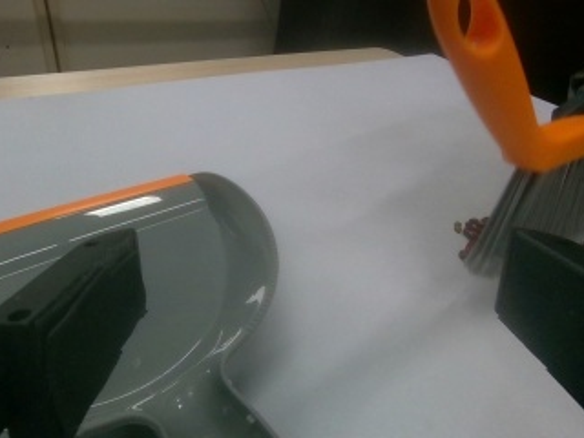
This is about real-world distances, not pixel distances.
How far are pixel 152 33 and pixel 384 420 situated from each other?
1551mm

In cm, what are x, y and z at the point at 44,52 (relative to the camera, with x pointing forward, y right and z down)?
(121.6, -78.4, -53.0)

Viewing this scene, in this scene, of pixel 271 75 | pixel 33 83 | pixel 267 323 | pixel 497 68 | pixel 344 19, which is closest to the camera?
pixel 497 68

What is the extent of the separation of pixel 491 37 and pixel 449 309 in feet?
0.455

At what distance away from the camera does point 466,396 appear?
0.590 ft

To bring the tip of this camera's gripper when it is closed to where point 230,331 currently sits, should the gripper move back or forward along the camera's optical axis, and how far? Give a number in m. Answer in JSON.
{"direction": "forward", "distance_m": 0.070}

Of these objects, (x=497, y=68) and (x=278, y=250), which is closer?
(x=497, y=68)

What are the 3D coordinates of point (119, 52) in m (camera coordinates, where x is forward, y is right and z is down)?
(1.371, -0.611, -0.592)

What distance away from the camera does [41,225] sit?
206mm

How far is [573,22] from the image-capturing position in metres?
0.737

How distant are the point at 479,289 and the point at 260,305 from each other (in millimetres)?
132

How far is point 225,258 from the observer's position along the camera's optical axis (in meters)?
0.217

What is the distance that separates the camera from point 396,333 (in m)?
0.201

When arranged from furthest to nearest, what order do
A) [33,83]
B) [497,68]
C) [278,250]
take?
[33,83]
[278,250]
[497,68]

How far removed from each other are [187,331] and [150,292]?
2.9 cm

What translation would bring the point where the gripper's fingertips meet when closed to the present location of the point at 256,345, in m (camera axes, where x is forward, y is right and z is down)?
(0.067, -0.023, 0.052)

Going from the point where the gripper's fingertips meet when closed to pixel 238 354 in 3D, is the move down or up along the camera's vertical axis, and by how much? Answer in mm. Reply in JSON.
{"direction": "down", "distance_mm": 54}

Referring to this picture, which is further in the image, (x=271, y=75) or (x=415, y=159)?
(x=271, y=75)

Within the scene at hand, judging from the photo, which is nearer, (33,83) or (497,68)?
(497,68)

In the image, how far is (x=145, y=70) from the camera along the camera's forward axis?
454 millimetres

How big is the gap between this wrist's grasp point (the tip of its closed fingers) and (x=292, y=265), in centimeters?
11.3

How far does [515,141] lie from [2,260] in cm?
24.3

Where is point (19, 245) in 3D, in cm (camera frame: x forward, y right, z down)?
(19.3, -13.7, 1.3)

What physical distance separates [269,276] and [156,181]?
103 mm

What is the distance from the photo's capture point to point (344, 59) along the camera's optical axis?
0.621 m

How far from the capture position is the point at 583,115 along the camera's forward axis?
225 millimetres

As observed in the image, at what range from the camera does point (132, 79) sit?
42.6 cm
